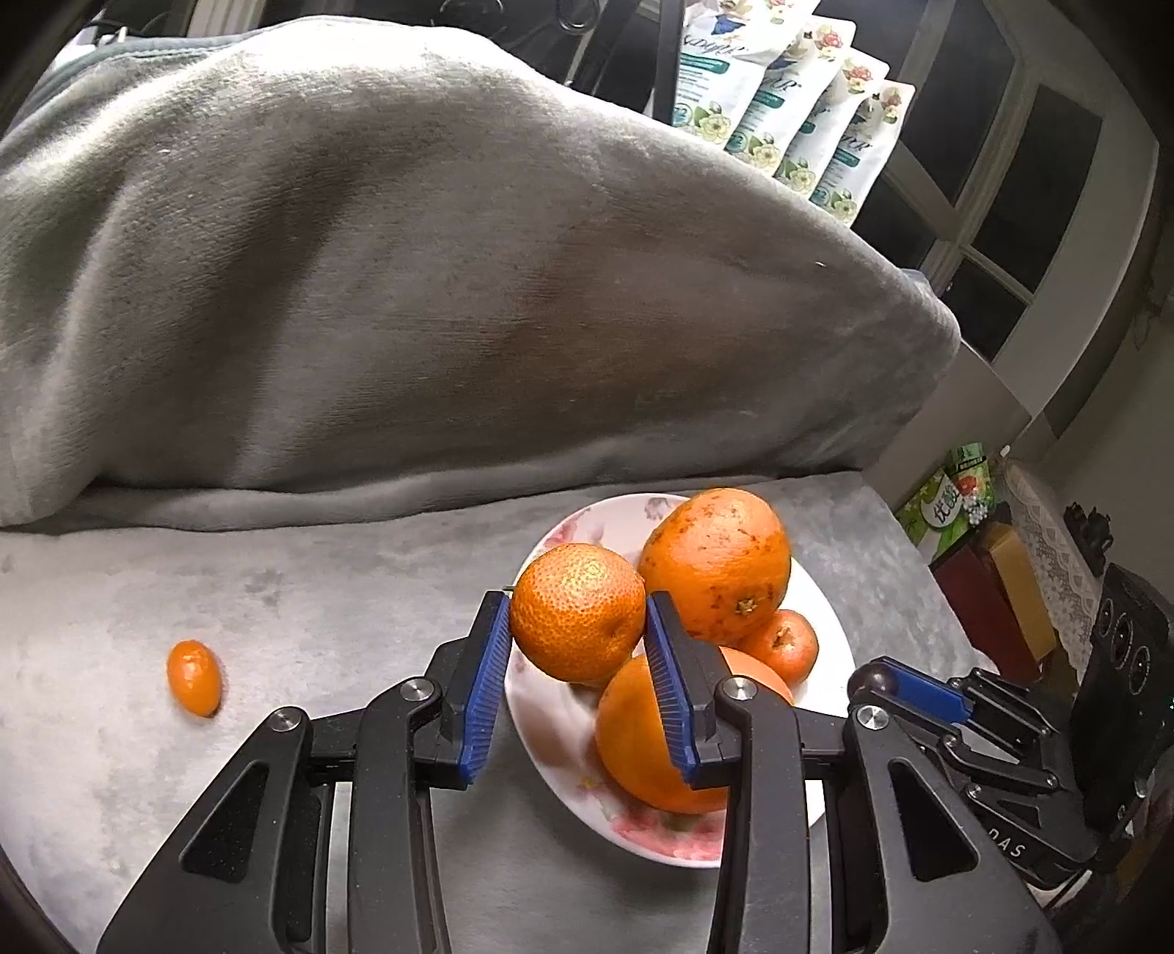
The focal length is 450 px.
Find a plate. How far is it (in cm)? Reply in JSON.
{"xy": [558, 749], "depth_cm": 13.7}
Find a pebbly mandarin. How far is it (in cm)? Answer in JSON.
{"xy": [578, 611], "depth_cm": 10.2}
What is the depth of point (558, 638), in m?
0.10
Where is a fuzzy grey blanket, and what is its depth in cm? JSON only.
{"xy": [367, 294], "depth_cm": 13.4}
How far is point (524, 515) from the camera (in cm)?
23.3
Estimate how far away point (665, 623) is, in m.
0.10
